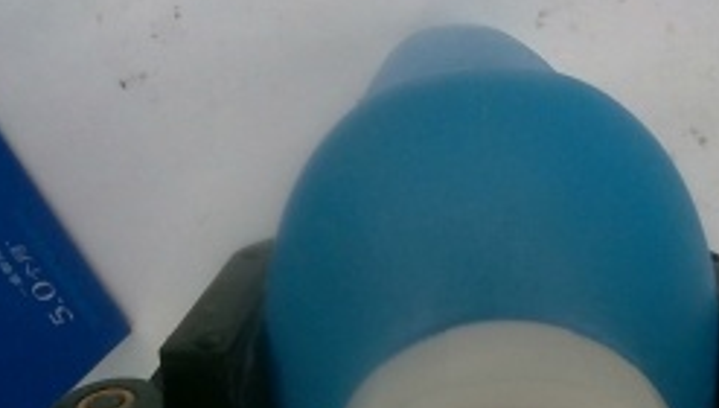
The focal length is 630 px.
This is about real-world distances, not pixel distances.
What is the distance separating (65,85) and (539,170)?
19.5 cm

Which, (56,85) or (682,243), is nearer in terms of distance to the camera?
(682,243)

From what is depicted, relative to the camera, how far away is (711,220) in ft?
0.679

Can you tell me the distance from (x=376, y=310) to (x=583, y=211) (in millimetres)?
27

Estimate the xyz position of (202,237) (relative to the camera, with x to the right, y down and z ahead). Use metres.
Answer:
(-0.056, 0.012, 0.233)

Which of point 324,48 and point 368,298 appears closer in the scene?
point 368,298

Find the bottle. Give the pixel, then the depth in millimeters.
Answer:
[493,240], 71 millimeters

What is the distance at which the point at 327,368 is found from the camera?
76 mm

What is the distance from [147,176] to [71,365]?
6.8 cm

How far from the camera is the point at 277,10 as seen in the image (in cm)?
20.8

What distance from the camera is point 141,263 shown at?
0.239 m

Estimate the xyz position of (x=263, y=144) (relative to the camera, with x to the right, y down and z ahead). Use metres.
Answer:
(-0.032, -0.020, 0.221)

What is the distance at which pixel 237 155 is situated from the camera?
0.223 metres

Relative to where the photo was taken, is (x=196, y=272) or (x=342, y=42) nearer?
(x=342, y=42)

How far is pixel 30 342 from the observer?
0.661 feet

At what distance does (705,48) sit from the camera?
0.193 m

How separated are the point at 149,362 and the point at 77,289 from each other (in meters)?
0.042

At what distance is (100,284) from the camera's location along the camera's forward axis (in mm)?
242
